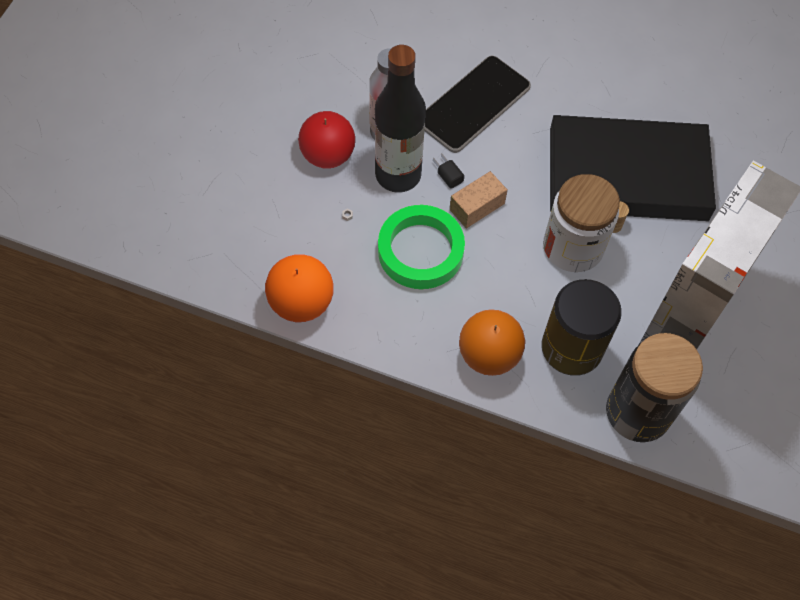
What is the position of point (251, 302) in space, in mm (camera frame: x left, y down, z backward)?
(179, 3, -1257)

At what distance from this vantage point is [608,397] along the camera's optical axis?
1.196 metres

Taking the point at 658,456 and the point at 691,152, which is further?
the point at 691,152

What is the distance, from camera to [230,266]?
1279mm

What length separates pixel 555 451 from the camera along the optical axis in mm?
1984

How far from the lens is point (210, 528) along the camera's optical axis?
190.6cm

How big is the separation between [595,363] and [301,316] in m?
0.344

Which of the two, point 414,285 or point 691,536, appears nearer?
point 414,285

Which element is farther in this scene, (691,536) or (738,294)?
(691,536)

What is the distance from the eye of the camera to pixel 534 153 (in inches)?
53.62

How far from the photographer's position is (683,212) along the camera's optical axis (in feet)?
4.279

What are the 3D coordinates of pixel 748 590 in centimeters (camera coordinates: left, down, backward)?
(-62.7, 52.3, -187.3)

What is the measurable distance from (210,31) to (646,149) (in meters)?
0.616

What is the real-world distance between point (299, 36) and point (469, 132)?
0.283 metres

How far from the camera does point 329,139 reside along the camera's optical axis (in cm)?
129.1

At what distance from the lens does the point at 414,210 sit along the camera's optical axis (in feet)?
4.237

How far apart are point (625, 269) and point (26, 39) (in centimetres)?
86.7
